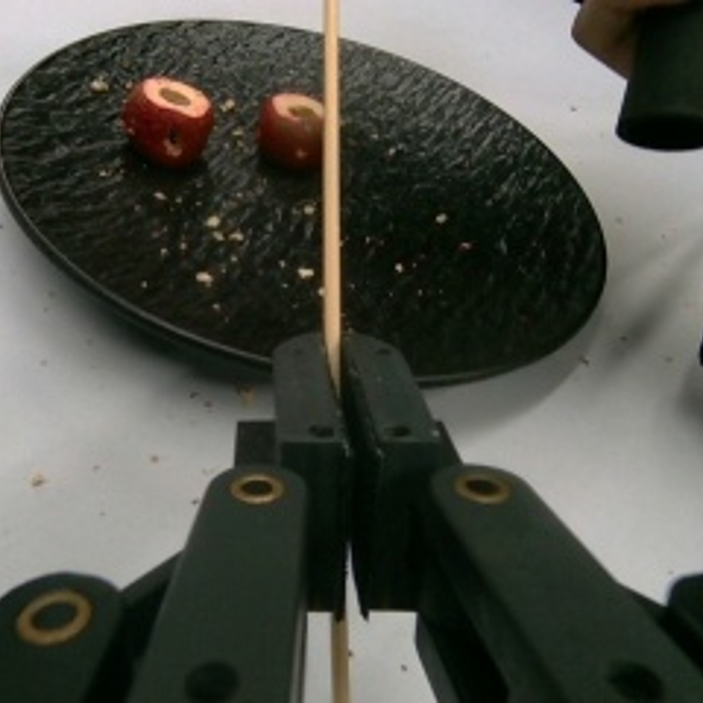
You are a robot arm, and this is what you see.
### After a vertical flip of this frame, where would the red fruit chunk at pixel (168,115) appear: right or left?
Left.

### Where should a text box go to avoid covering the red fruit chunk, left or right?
Right.

